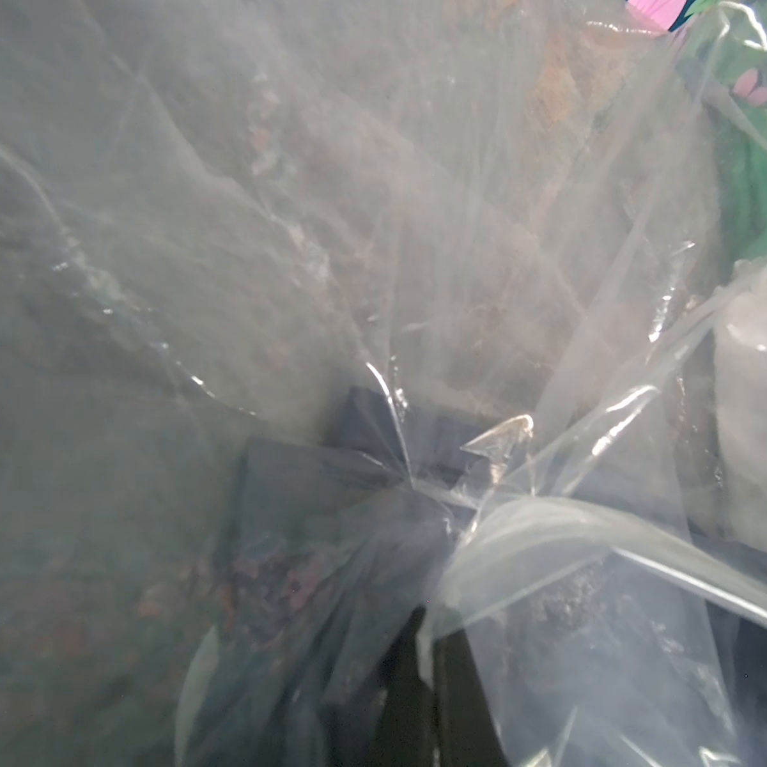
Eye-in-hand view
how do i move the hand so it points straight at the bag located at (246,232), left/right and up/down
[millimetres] Left by 54 mm / up by 70 mm.
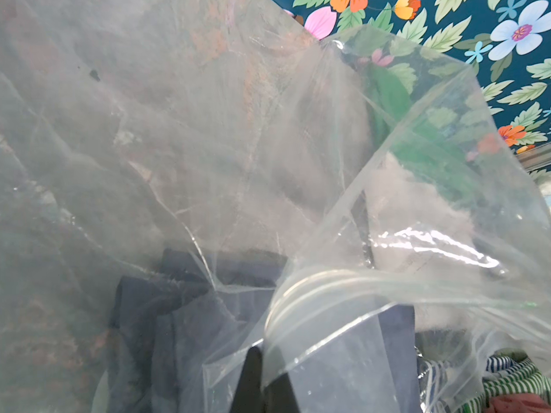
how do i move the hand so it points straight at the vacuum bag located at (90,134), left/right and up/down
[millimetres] Left by 108 mm / up by 38 mm.
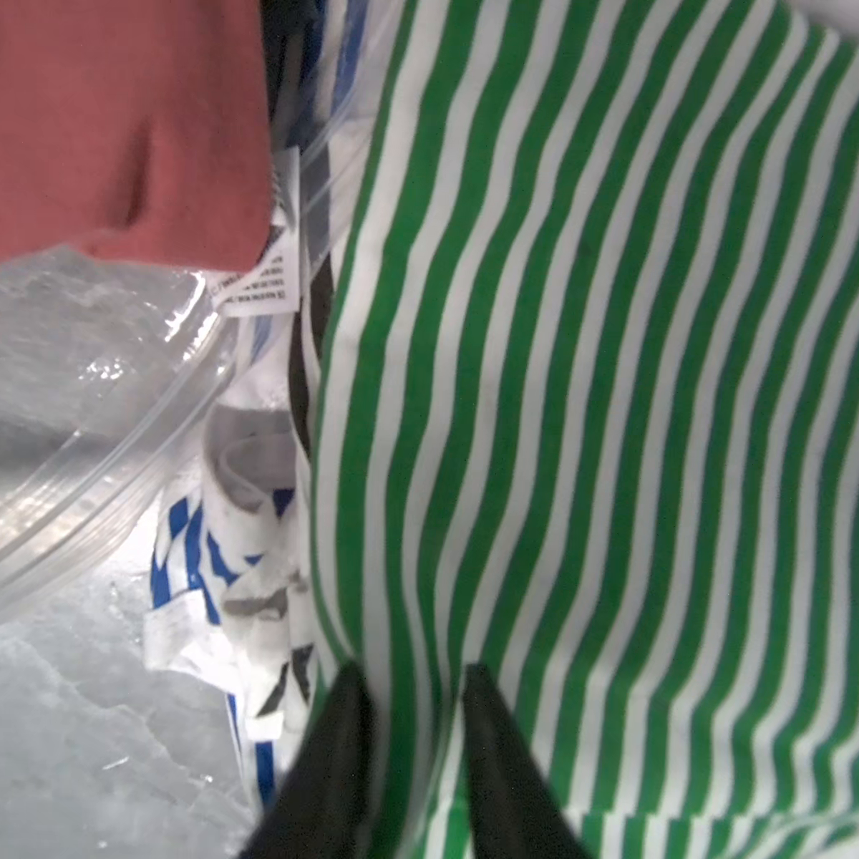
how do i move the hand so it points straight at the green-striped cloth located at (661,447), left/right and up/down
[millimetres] Right by 71 mm / up by 24 mm.
